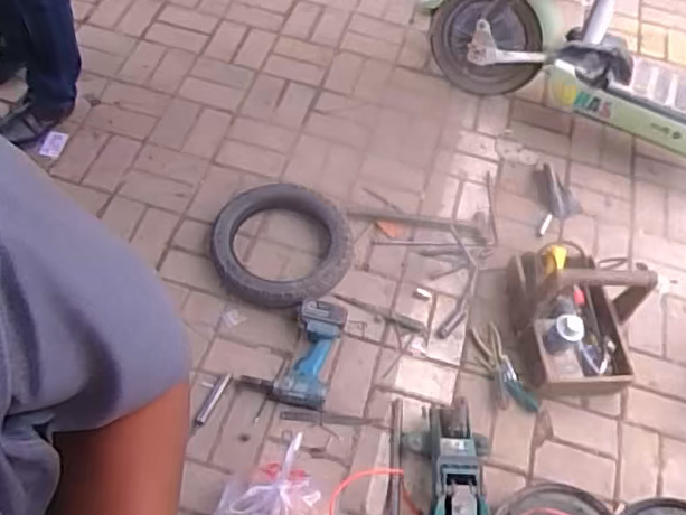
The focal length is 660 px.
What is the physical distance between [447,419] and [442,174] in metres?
0.751

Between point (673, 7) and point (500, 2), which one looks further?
point (673, 7)

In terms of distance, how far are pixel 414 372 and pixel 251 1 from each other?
1.343 metres

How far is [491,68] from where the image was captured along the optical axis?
1.950 metres

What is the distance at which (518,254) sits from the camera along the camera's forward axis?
169.4 cm

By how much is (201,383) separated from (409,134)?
945mm

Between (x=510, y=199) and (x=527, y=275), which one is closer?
(x=527, y=275)

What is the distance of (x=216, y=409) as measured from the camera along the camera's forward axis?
1.443m

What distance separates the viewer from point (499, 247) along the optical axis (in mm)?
1734

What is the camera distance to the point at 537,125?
1.997m

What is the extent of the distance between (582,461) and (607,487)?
0.076 metres

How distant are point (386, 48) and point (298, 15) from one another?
313 millimetres

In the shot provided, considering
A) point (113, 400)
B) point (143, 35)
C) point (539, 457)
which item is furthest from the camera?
point (143, 35)

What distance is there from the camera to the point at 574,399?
1536mm

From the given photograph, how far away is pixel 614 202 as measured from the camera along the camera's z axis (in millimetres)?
1923

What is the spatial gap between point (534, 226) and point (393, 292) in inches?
17.57

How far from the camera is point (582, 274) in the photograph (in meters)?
1.437

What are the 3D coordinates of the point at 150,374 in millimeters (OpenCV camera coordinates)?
(-102, 62, 350)

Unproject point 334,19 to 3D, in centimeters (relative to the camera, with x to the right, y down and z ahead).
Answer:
(-3.0, -78.0, 217.0)

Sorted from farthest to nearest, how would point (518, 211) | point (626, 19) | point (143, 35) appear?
point (626, 19), point (143, 35), point (518, 211)

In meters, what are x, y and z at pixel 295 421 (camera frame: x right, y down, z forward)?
(-0.104, 0.361, 1.454)

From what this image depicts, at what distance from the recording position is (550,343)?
5.091ft
